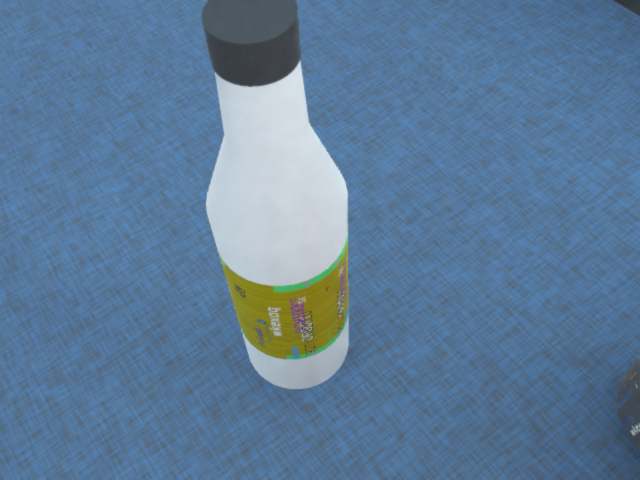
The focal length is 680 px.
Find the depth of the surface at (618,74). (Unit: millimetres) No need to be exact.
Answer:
The distance from the camera to the surface at (618,74) is 517 millimetres.
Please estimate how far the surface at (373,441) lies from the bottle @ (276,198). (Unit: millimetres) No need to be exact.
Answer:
The distance from the surface at (373,441) to the bottle @ (276,198) is 173 millimetres.
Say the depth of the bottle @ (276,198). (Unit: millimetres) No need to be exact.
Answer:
The camera is separated from the bottle @ (276,198) by 254 millimetres.
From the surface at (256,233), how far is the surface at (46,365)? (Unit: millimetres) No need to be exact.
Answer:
Taking depth into account, the surface at (256,233) and the surface at (46,365) are 205 millimetres apart.
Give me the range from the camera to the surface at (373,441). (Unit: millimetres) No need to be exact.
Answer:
From the lens, the surface at (373,441) is about 365 millimetres away.
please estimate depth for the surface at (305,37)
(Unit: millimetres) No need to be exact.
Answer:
Relative to the camera, the surface at (305,37) sits at a depth of 555 millimetres.
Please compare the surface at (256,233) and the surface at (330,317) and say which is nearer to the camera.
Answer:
The surface at (256,233) and the surface at (330,317) differ in depth, and the closer of them is the surface at (256,233).
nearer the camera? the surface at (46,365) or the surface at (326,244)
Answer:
Between the surface at (326,244) and the surface at (46,365), the nearer to the camera turns out to be the surface at (326,244).
